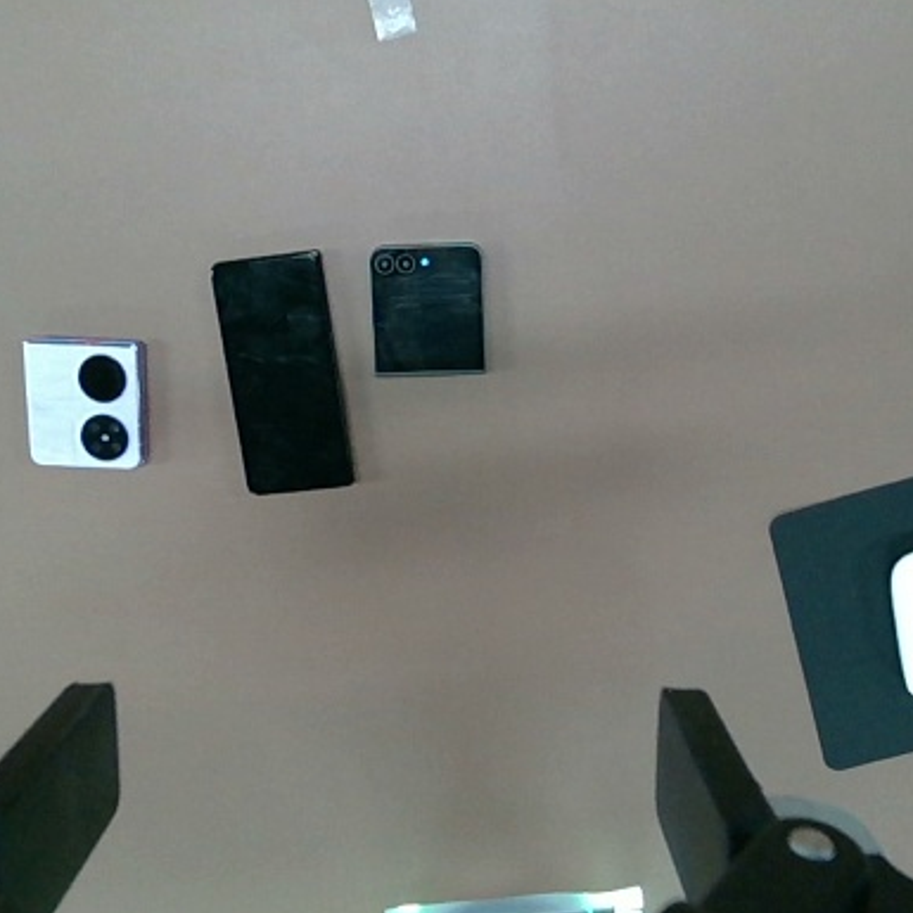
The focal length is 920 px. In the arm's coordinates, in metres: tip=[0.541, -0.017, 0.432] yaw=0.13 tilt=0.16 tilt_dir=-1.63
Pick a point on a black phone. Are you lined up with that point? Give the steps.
Black phone: pixel (269, 297)
Going straight down, the gripper lands at: (452, 291)
Offset right in the picture ≈ -0.117 m
Offset up in the picture ≈ -0.001 m
Picture right, in the arm's axes = (cos(yaw), sin(yaw)) = (cos(0.13), sin(0.13)) = (0.992, 0.130)
Picture up, in the arm's axes = (-sin(yaw), cos(yaw)) = (-0.130, 0.992)
Move = offset right × picture right + offset up × picture up = -0.117 × (0.992, 0.130) + (-0.001) × (-0.130, 0.992) = (-0.116, -0.016) m
New position = tip + move = (0.541, -0.017) + (-0.116, -0.016) = (0.425, -0.033) m
Distance to move = √((-0.116)² + (-0.016)²) = 0.117 m
Lined up (within 0.02 m)? 0.117 ≥ 0.02, so no
